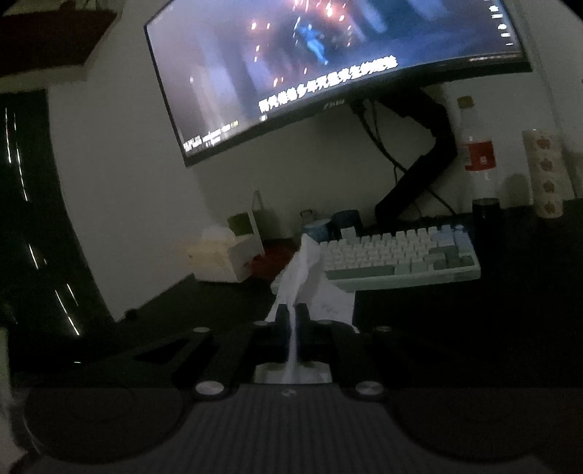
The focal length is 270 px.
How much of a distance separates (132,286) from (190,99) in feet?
2.880

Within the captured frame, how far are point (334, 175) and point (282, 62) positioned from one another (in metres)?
0.330

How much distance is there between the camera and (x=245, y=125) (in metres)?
0.394

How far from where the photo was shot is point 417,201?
1.777 ft

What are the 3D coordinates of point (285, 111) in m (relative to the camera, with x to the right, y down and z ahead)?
(-0.007, -0.191, 0.359)

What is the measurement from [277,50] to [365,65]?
0.132 m

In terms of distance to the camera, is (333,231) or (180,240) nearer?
(333,231)

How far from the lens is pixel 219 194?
78.3 cm

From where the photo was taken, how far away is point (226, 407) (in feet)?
0.163

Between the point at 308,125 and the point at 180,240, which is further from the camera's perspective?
the point at 180,240

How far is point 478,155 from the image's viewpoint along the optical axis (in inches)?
13.47

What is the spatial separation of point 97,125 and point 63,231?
0.488 m

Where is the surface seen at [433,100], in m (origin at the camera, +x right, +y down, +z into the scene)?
(0.279, -0.283, 0.425)

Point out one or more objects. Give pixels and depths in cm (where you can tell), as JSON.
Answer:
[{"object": "pale keyboard", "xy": [397, 255], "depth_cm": 36.5}, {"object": "curved monitor", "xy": [327, 65], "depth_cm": 30.7}, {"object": "red-labelled bottle", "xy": [480, 152], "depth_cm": 33.9}, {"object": "patterned cup", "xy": [544, 175]}, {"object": "cream box", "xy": [225, 259], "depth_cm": 50.6}]

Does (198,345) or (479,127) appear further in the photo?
(479,127)

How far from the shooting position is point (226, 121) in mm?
404

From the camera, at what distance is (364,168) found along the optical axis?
58.3 cm

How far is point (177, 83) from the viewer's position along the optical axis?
1.336ft
